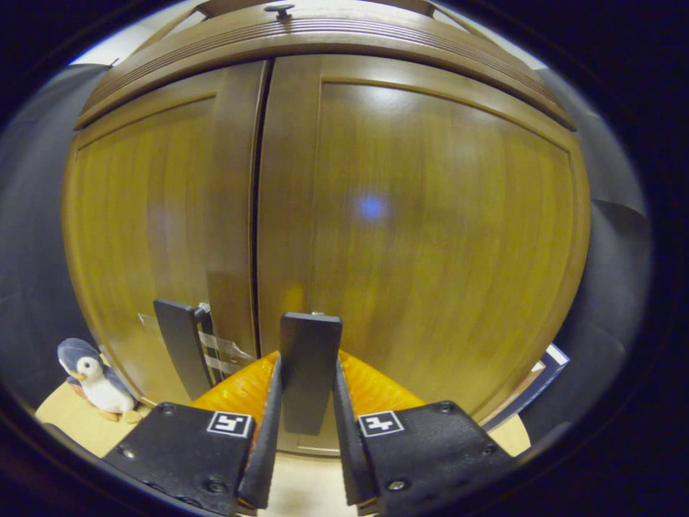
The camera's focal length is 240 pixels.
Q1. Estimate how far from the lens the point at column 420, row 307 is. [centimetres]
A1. Around 14 cm

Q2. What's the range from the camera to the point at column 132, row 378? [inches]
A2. Around 7 in

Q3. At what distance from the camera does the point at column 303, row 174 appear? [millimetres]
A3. Around 117 mm

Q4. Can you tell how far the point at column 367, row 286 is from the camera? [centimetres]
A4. Around 14 cm

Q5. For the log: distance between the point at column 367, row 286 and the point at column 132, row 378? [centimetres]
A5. Around 39 cm

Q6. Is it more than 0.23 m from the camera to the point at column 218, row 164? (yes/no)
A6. No

